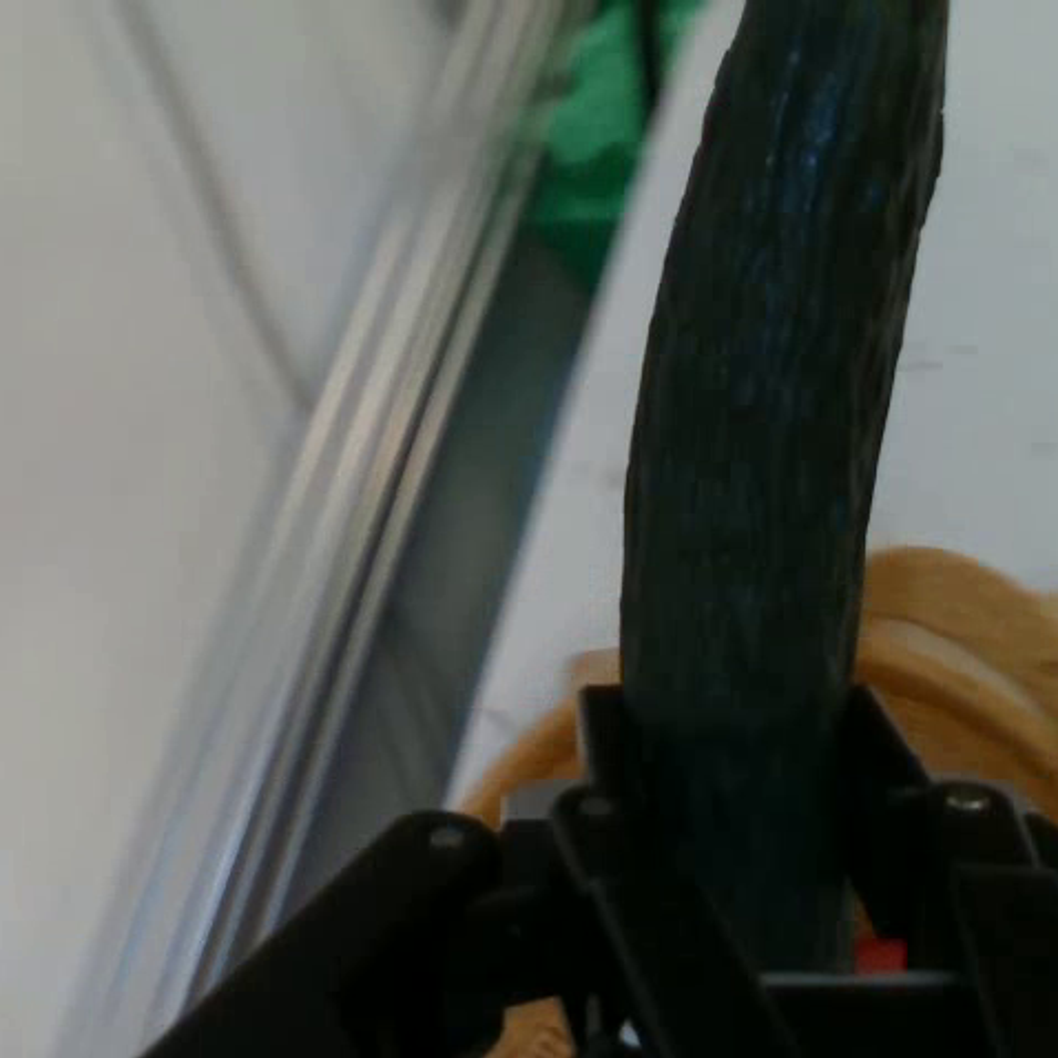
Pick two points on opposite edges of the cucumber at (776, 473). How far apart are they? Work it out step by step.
Actual size ≈ 2.9 cm
Opposite edges: (629, 454), (873, 486)
Size in the image = √((873 − 629)² + (486 − 454)²) = 246 px
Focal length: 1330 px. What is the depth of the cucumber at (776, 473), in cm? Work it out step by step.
Distance = focal length × actual size / size in the image = 1330 × 2.9 / 246 = 15.7 cm
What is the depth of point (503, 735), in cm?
61.8
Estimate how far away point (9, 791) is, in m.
0.654
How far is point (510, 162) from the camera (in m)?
0.874
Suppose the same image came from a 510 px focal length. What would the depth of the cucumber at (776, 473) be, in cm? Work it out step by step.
Distance = focal length × actual size / size in the image = 510 × 2.9 / 246 = 6.0 cm
